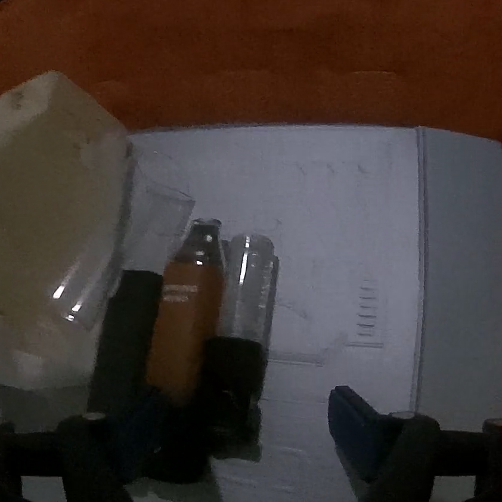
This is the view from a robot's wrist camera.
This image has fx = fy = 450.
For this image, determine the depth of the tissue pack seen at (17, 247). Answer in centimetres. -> Its depth is about 17.6 cm.
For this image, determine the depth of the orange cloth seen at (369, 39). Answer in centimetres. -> Its depth is about 22.9 cm.
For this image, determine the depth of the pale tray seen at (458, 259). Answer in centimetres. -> Its depth is about 17.9 cm.
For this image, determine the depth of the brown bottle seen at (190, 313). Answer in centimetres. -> Its depth is about 17.9 cm.
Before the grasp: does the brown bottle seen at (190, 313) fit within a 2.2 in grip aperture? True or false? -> true
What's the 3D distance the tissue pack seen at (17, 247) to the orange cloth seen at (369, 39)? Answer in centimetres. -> About 22.3 cm.
